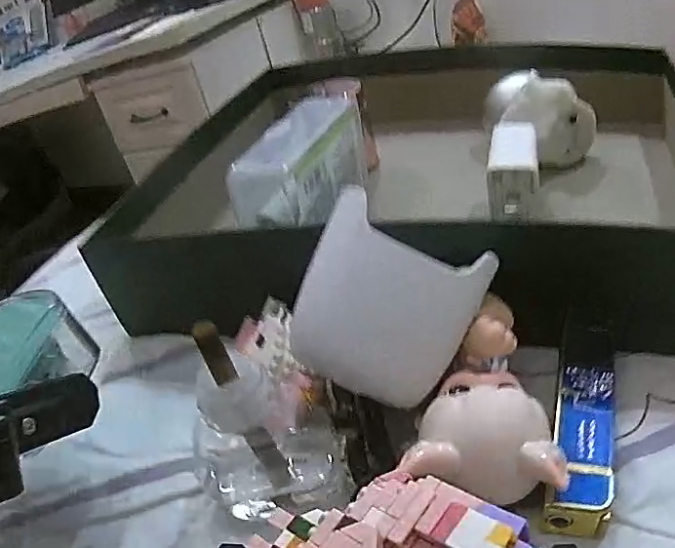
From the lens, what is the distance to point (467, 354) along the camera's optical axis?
18.0 cm

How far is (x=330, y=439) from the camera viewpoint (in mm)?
179

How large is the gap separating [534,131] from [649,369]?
0.453 ft

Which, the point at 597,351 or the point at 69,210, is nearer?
the point at 597,351

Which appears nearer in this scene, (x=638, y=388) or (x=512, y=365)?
(x=638, y=388)

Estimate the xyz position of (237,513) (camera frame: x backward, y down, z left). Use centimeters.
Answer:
(-18.7, 7.8, 3.5)

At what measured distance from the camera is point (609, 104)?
0.360 m

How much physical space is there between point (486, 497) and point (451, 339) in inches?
1.85

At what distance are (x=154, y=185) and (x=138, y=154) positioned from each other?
1.091m

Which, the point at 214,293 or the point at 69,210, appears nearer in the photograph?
the point at 214,293

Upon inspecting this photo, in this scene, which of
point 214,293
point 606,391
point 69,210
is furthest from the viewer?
point 69,210

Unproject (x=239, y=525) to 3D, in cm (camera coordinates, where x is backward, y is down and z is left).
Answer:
(-18.5, 8.2, 3.4)

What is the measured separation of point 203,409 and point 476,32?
1.308 m

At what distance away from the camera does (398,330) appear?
17.0cm

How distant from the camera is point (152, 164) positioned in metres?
1.331

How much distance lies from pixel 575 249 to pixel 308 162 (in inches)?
5.34

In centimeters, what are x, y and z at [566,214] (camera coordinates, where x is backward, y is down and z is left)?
(-28.6, -3.3, -11.3)

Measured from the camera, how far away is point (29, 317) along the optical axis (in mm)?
186

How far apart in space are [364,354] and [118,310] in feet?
0.529

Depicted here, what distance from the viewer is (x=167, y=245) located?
0.804 ft

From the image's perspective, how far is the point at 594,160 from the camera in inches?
12.92

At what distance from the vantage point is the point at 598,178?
0.310 metres

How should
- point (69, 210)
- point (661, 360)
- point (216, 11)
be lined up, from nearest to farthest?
1. point (661, 360)
2. point (216, 11)
3. point (69, 210)
